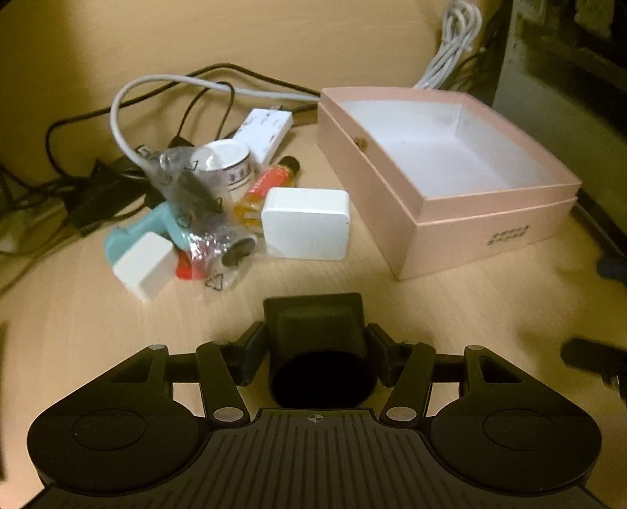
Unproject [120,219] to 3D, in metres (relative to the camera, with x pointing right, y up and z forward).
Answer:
(-0.182, 0.038, 0.232)

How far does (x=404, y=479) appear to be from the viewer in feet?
0.135

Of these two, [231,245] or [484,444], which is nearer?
[484,444]

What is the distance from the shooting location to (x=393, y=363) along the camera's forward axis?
100mm

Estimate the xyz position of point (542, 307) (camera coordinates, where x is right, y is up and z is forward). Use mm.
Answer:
(175, -36, 174)

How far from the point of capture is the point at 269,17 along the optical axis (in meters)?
0.229

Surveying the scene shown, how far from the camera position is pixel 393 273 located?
0.195 metres

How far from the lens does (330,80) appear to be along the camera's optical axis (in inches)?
12.23

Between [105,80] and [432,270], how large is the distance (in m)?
0.355

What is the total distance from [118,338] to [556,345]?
0.305 meters

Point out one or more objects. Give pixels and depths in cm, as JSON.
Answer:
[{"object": "tabletop", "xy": [78, 337], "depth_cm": 15.5}, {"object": "open pink box", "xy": [415, 235], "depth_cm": 16.4}]

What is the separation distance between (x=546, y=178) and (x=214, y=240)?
0.313 m

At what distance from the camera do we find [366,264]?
0.661 ft

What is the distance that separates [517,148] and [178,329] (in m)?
0.363

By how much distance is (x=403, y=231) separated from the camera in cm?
17.3

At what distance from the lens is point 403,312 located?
0.176 metres

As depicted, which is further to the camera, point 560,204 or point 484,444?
point 560,204

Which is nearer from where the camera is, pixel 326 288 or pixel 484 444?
pixel 484 444
